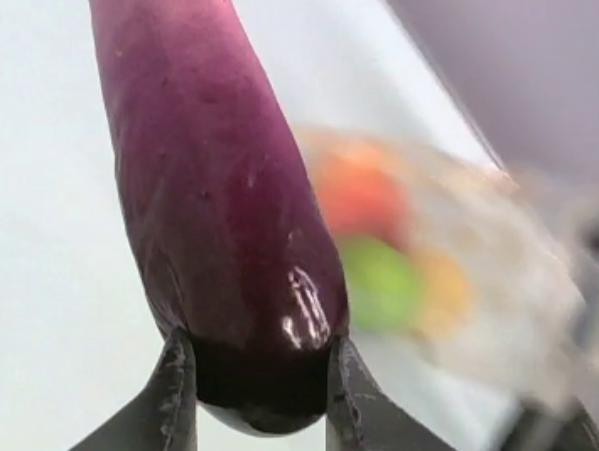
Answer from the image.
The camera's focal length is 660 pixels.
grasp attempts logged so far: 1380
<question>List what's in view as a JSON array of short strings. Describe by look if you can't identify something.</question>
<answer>["purple eggplant", "dark gripper fingers", "blurry red object", "blurry green object", "blurry yellow-orange object", "blurry beige area", "pale surface"]</answer>
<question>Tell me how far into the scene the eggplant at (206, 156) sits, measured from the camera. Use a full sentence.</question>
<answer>The depth of the eggplant at (206, 156) is 14.0 centimeters.</answer>
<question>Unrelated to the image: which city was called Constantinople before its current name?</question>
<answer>Istanbul was formerly called Constantinople.</answer>
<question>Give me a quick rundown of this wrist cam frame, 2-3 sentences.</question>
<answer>A glossy dark purple eggplant is up close, with its lower end between two dark gripper fingers. Behind it is a pale surface with a blurry beige area holding red, green and yellow-orange blobs. The background is too out of focus to say what those are.</answer>
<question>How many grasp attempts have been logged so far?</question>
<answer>1380 grasp attempts have been logged so far.</answer>
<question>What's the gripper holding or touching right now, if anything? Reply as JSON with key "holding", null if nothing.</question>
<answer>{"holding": "purple eggplant"}</answer>
